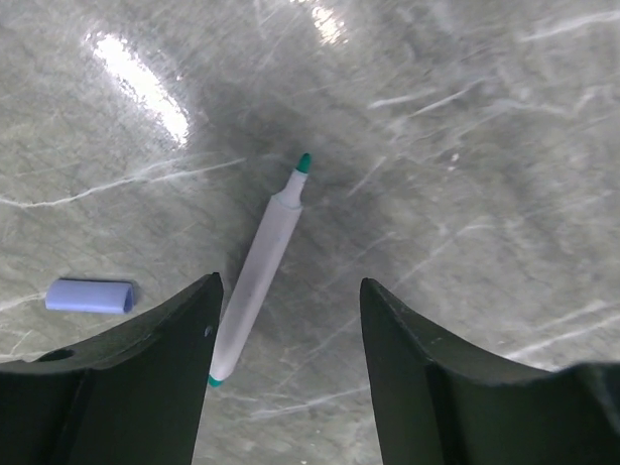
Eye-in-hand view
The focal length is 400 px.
Query: Depth check: which is nearer the camera, pixel (245,393) or pixel (100,50)? Reply in plain English.
Result: Pixel (100,50) is nearer.
Query: Could you estimate how far pixel (63,313) is from the camera? In cm, please. Round it. Reply in plain English.
Result: Depth: 17 cm.
Query: What's the distance from my viewpoint to pixel (443,98)? In cm, please. Round it. Reply in plain English.
Result: Maybe 14 cm.
Query: Q: distance between pixel (443,98) and pixel (107,135)? In cm, please. Round it. Reply in plain English.
Result: Around 12 cm.
Query: Which is farther out, pixel (505,305) or pixel (107,135)? Reply in plain English.
Result: That's pixel (505,305).
Query: what is distance of pixel (318,393) to the camera
In cm, please. Round it. Reply in plain English.
Result: 20 cm from the camera.
